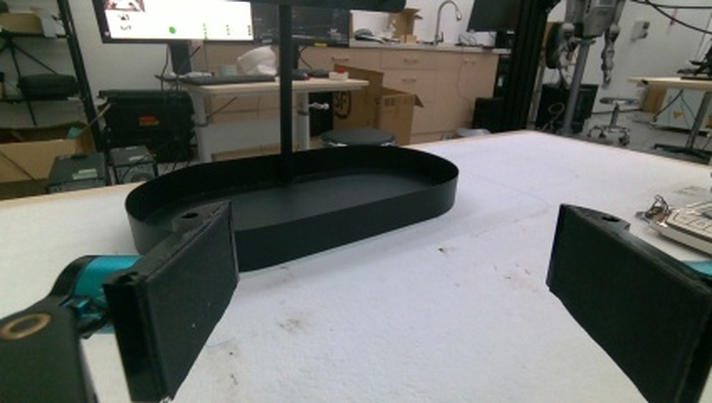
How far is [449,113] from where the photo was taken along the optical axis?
10.830 feet

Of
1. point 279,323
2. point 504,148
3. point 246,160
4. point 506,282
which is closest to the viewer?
point 279,323

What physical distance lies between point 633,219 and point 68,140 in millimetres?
2520

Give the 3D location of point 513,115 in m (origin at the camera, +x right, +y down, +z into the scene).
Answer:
(0.624, -0.344, 1.447)

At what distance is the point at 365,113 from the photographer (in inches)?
94.16

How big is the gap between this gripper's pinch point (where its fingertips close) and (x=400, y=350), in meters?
0.097

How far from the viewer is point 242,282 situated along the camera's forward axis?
0.761 ft

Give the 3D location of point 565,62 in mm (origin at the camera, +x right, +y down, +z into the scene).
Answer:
(1879, -1247, 3256)

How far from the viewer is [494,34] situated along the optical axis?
3.387m

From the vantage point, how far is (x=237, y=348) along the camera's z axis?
0.595 ft

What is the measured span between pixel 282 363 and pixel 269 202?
19.8cm

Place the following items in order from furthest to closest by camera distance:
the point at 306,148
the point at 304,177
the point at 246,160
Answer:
the point at 306,148 > the point at 304,177 > the point at 246,160

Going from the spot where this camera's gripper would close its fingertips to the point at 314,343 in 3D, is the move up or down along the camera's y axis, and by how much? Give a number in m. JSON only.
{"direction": "down", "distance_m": 0.065}

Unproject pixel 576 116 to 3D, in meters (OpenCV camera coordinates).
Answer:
(2.174, -0.836, 3.571)

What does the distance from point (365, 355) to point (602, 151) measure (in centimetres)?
57.5

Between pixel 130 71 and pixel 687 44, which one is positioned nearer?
pixel 130 71

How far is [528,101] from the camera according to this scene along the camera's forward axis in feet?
4.705

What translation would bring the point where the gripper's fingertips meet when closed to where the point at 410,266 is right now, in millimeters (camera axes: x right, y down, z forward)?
(28, 38, 141)

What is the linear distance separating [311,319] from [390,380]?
0.186 feet

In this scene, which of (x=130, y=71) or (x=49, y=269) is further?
(x=130, y=71)

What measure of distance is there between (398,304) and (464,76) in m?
3.357

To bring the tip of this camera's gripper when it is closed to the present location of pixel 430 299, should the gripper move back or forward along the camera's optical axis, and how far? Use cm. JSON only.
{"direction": "forward", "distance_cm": 10.6}

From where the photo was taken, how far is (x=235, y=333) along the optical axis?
0.626 feet

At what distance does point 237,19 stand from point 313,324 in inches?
68.96

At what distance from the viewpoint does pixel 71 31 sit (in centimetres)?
164.6

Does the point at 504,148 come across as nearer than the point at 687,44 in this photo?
Yes

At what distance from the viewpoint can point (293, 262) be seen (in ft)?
0.838
